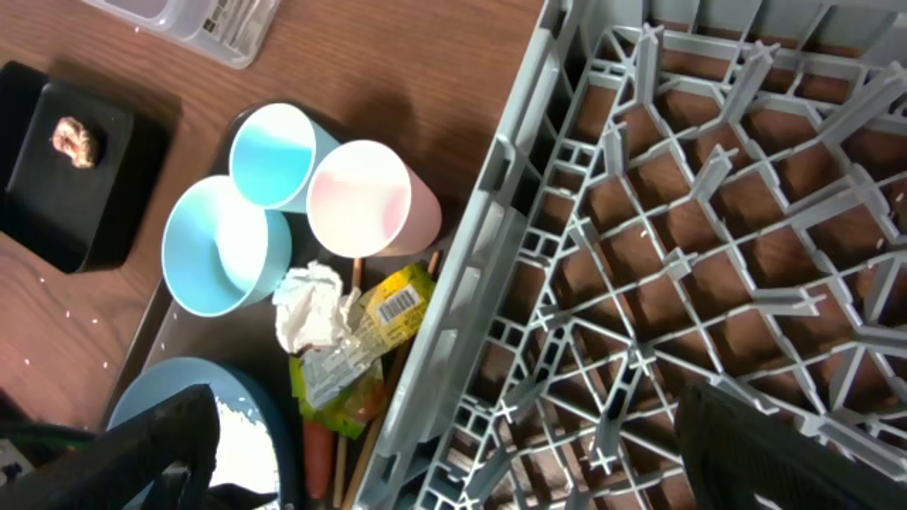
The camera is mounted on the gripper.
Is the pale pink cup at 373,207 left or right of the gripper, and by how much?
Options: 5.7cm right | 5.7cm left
5.7cm left
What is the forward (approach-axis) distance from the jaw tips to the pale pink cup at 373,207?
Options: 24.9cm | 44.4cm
24.9cm
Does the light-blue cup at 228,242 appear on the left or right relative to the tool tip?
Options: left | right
left
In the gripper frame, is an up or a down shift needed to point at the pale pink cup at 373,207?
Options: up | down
down
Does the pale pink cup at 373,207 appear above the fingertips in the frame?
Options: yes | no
yes
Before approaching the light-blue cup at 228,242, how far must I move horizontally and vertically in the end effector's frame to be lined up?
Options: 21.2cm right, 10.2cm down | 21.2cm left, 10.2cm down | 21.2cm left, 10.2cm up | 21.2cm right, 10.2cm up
21.2cm left, 10.2cm down
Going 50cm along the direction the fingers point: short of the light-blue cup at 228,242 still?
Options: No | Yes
No
